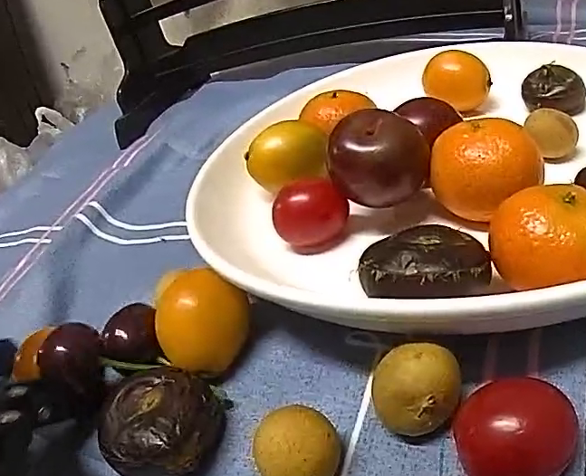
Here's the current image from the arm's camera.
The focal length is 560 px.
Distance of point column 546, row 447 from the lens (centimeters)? Looks like 11.2 centimeters.
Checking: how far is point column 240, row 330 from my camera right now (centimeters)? Somewhere near 20.0 centimeters.
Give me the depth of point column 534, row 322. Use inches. Maybe 5.5 inches.
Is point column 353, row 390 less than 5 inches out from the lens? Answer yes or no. no
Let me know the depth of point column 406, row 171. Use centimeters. I'd say 20.8 centimeters.
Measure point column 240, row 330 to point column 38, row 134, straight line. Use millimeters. 1304 millimeters or so.
